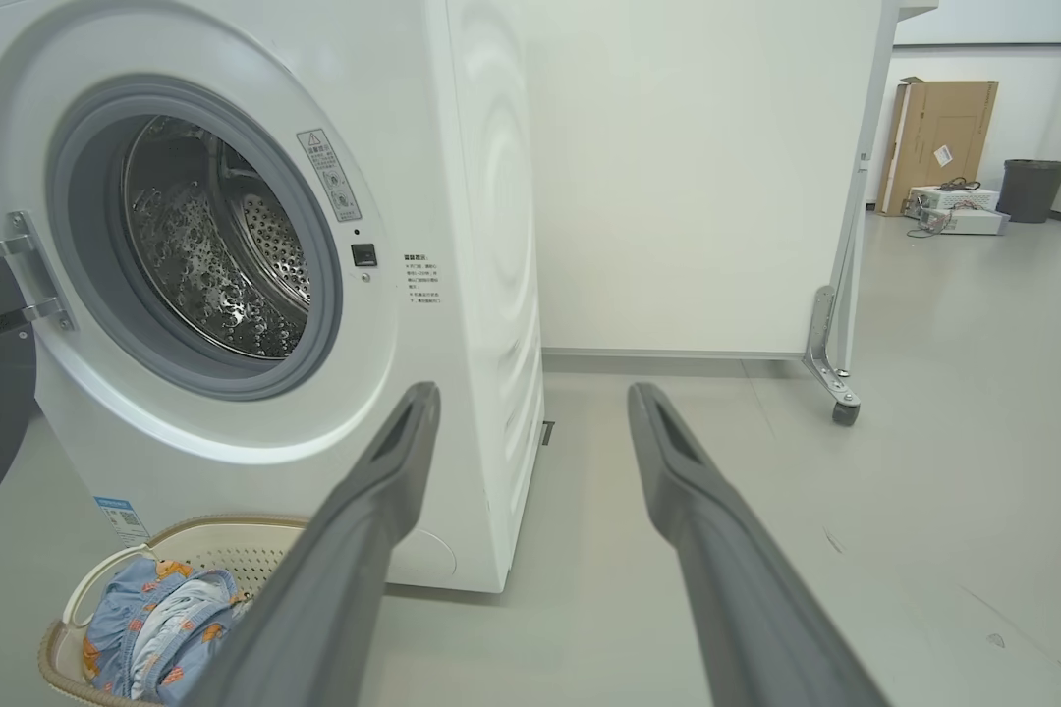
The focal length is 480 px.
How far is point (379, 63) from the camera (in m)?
0.35
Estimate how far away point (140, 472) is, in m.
0.60
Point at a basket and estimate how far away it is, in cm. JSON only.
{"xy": [237, 543], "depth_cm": 60.2}
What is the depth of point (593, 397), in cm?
109.0
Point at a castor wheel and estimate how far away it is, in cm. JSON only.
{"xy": [844, 410], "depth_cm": 91.1}
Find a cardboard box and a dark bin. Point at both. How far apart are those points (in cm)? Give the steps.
Cardboard box: pixel (940, 121), depth ≈ 224.8 cm
Dark bin: pixel (1032, 175), depth ≈ 206.2 cm
Difference across the image ≈ 43.3 cm
Depth difference = 224.8 - 206.2 = 18.6 cm
Total distance = √(difference across the image² + depth difference²) = √(43.3² + 18.6²) = 47.1 cm
